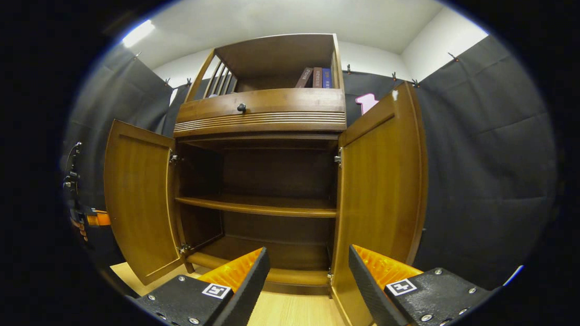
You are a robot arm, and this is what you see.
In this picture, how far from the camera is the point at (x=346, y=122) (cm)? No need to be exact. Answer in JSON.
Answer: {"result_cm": 35}
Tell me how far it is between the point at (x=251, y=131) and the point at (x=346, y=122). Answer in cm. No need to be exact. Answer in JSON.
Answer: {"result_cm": 22}
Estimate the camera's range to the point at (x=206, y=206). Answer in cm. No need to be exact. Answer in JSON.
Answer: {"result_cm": 42}
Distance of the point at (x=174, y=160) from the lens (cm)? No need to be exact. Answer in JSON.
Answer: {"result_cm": 43}
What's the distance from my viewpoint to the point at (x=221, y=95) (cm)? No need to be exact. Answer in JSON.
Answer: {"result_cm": 40}
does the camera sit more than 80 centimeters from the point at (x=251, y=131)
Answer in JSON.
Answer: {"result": false}
